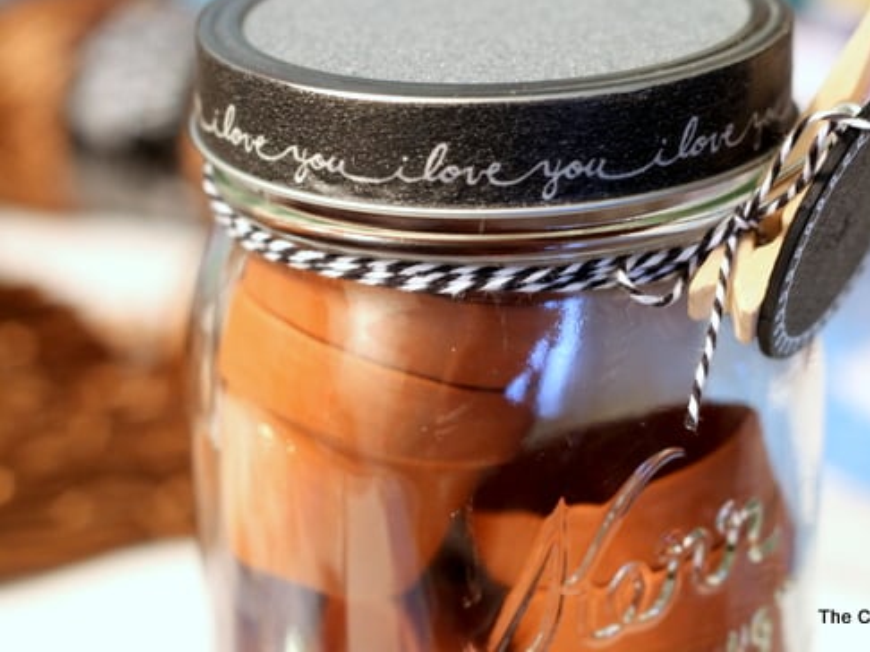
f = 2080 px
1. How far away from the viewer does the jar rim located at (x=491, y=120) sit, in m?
0.294 meters
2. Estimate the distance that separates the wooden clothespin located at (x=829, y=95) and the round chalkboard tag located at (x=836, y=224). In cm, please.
2.2 centimeters
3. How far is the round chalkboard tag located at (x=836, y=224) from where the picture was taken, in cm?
31.9 centimeters
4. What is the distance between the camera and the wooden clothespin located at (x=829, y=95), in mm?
328 millimeters
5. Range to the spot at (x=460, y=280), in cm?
30.4 centimeters
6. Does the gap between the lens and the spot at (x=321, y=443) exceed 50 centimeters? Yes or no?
no
